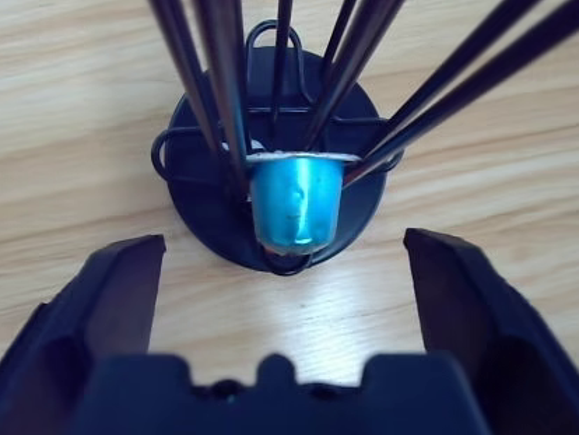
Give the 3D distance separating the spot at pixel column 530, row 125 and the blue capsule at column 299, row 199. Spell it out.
Eighteen centimetres
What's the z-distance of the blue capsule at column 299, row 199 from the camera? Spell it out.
Eleven centimetres
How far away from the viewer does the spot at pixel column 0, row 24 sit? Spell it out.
Twenty-one centimetres
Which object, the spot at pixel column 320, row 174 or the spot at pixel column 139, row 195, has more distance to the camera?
The spot at pixel column 139, row 195
